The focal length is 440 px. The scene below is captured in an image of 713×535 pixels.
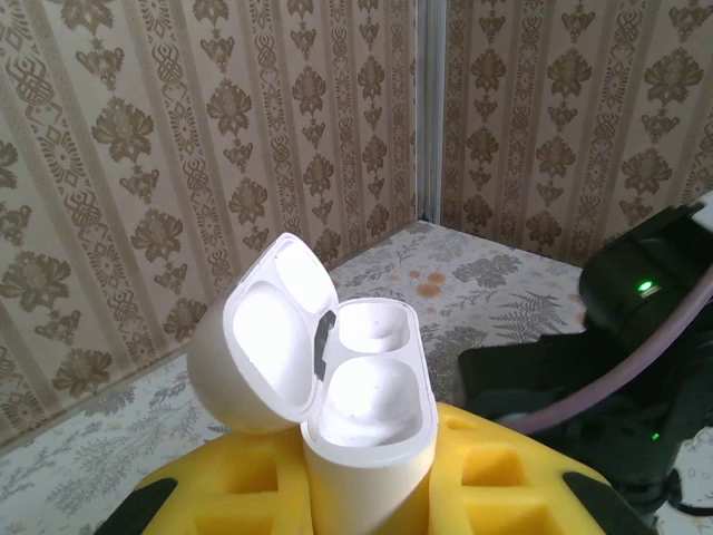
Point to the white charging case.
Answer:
(368,418)

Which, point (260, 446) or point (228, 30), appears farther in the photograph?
point (228, 30)

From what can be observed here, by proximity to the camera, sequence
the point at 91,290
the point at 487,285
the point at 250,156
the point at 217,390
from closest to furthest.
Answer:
the point at 217,390 → the point at 91,290 → the point at 250,156 → the point at 487,285

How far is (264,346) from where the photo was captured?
0.066 meters

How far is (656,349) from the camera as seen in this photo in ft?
0.579

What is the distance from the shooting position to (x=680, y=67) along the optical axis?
58.5 cm

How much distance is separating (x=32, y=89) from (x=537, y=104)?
70.6 centimetres

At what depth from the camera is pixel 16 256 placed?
1.512ft

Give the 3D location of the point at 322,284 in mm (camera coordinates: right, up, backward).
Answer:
(-9, -4, -104)

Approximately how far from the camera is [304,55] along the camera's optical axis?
0.643 meters

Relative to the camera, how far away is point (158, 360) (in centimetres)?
61.8

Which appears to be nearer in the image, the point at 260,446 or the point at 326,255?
the point at 260,446

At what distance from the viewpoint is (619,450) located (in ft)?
0.761

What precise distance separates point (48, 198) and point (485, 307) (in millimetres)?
575

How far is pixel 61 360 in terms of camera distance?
1.722 feet

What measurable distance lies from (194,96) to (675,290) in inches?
21.57

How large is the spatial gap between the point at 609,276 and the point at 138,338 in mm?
574

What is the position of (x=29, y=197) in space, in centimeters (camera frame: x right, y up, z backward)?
(-34.9, 7.4, -45.4)
